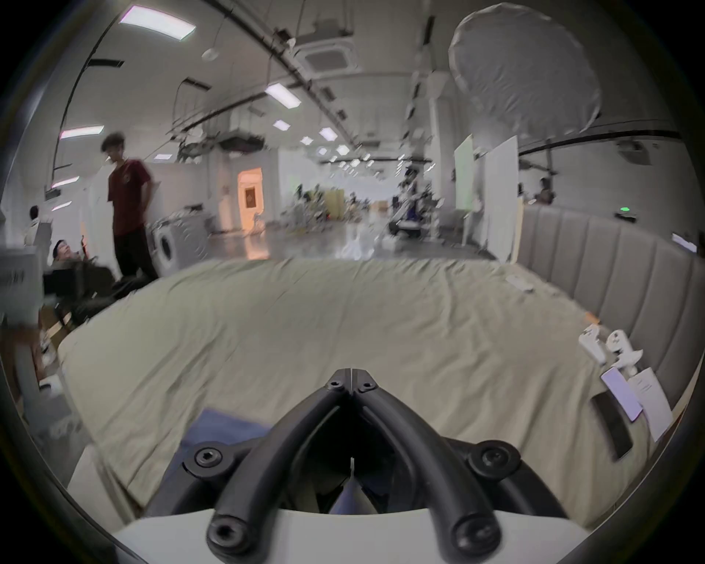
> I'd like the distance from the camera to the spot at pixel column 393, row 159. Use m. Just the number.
6.65
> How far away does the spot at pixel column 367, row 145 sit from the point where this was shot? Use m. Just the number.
6.70
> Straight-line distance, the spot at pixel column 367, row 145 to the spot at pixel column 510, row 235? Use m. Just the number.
6.55
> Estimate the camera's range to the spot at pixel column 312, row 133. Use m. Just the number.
6.34
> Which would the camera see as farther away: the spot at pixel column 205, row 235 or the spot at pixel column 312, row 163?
spot at pixel column 312, row 163
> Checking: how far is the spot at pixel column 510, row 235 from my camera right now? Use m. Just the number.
2.16
